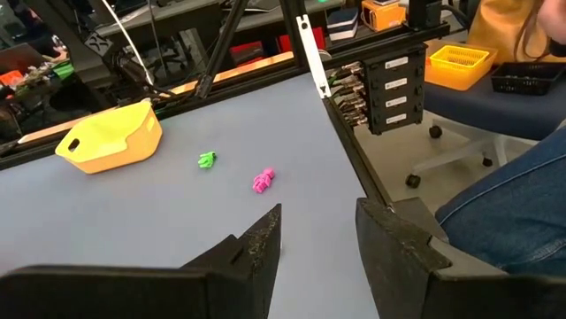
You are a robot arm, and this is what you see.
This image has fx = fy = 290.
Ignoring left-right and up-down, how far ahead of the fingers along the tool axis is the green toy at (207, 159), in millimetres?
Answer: 288 millimetres
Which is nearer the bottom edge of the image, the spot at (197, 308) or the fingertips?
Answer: the spot at (197, 308)
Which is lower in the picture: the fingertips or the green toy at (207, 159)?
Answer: the fingertips
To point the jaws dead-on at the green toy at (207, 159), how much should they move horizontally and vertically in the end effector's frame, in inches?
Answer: 4.8 inches left, 3.1 inches down
